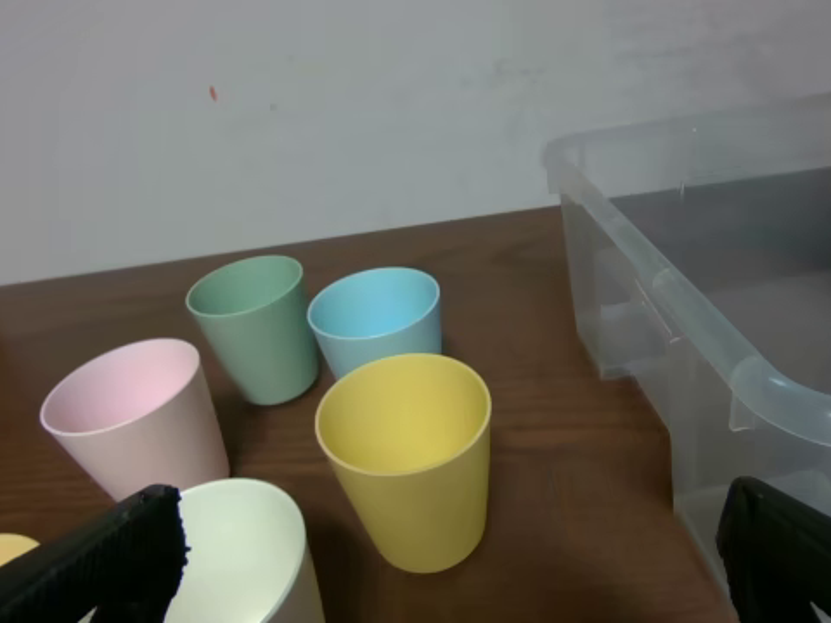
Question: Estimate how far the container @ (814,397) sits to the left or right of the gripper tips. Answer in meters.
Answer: right by 0.100 meters

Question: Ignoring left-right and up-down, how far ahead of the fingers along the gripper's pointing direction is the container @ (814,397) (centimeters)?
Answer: ~5.3 centimeters

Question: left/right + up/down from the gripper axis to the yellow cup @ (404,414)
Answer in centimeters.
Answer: left by 1.8 centimeters, then down by 9.9 centimeters

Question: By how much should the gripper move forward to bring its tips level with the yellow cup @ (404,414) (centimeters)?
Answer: ~16.2 centimeters

